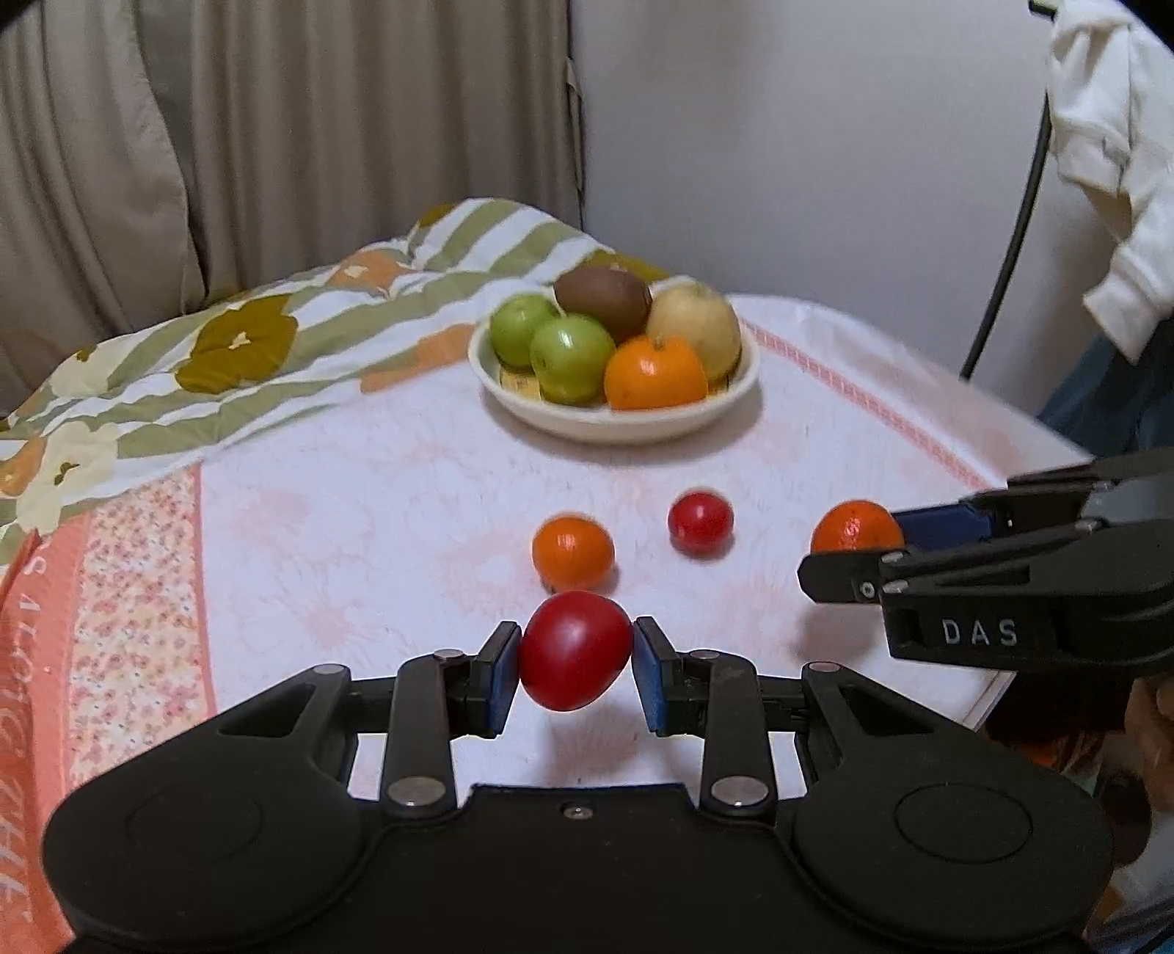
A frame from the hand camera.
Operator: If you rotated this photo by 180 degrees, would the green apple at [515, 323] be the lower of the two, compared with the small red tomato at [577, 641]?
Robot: yes
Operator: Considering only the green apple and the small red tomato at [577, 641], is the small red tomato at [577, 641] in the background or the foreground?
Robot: the foreground
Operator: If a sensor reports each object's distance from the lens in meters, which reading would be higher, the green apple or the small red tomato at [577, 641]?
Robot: the green apple
